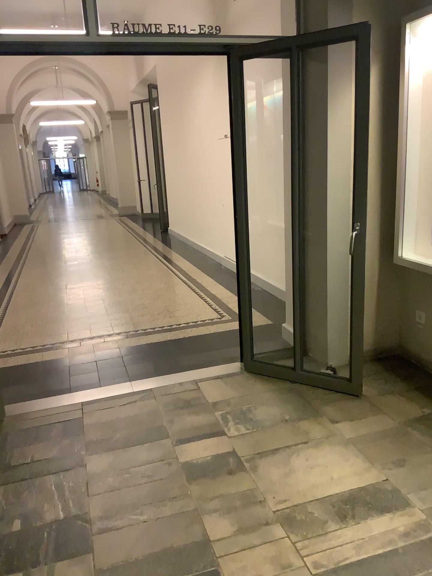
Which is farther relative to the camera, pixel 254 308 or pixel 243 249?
pixel 254 308

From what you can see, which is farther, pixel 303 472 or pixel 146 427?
pixel 146 427

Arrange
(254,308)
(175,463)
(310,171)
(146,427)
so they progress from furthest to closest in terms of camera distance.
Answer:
1. (254,308)
2. (310,171)
3. (146,427)
4. (175,463)

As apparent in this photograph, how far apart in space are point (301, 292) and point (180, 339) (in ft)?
4.12

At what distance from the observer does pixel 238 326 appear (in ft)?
10.9

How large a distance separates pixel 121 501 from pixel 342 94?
2.56 meters

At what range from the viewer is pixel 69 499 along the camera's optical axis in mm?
2193

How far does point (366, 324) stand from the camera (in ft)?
9.58

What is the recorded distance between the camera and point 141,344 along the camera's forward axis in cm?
403

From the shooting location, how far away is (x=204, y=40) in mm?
2918

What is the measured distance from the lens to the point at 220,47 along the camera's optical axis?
2.90 metres

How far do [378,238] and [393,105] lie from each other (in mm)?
871

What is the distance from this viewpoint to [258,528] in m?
1.97

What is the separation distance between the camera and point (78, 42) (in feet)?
9.02

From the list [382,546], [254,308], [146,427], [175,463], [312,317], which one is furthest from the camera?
[254,308]

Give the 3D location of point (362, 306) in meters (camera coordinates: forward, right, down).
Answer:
(2.84, 0.87, 0.14)

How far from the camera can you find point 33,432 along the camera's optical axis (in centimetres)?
276

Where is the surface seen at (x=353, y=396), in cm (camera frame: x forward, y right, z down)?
(297, 86, 71)

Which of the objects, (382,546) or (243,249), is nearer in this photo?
(382,546)

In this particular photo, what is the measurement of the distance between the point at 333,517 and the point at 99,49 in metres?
2.75

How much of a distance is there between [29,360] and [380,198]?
292cm

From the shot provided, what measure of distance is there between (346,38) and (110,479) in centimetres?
262

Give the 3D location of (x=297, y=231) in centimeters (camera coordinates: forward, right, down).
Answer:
(301, 52, -31)
